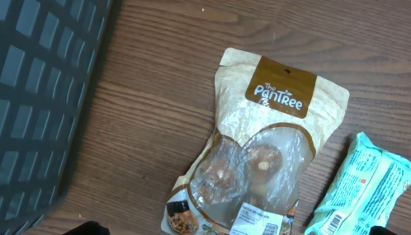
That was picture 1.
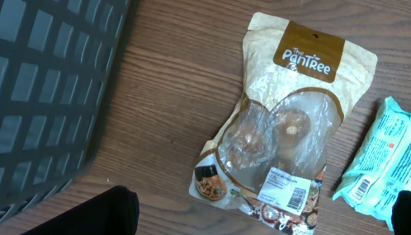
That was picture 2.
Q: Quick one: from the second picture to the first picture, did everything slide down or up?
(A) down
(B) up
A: (A) down
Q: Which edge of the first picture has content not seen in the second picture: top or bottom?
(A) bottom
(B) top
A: (B) top
